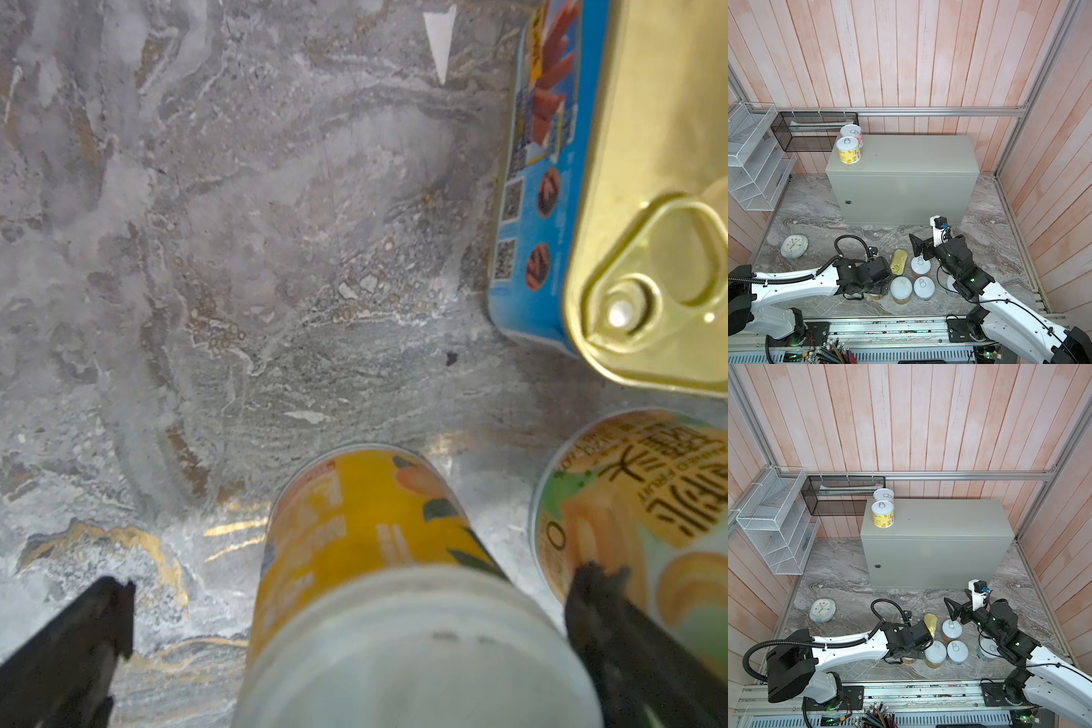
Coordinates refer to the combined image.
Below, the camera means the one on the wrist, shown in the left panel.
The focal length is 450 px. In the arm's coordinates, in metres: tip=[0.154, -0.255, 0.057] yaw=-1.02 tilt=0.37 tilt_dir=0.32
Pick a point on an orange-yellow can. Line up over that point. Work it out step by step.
Orange-yellow can: at (381, 537)
Spot straight below the gripper: (339, 600)
Error right in the image ≈ 0.008 m
Error up in the image ≈ 0.015 m
Image right, in the arm's axes = (cos(yaw), sin(yaw)) = (cos(-1.02), sin(-1.02)) = (0.523, -0.852)
Image up, in the arm's axes = (-sin(yaw), cos(yaw)) = (0.852, 0.523)
Move = error right * image right + error up * image up = 0.008 * (0.523, -0.852) + 0.015 * (0.852, 0.523) = (0.017, 0.001) m
Target = tip + move = (0.154, -0.255) + (0.017, 0.001) = (0.171, -0.254) m
Distance to move = sqrt(0.017^2 + 0.001^2) = 0.017 m
Lined up before the move (within 0.02 m)? 0.017 < 0.02, so yes
